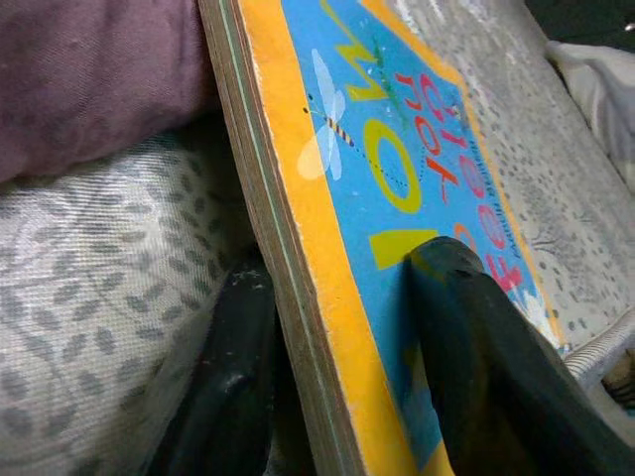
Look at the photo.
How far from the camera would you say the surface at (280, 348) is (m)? roughly 0.085 m
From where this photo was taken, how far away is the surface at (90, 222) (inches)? roughly 3.3 in
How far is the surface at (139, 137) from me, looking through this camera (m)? roughly 0.088 m
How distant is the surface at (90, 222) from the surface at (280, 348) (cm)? roughly 4.8 cm
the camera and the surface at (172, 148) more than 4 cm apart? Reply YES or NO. YES
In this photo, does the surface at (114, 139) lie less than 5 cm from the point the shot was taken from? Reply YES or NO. NO
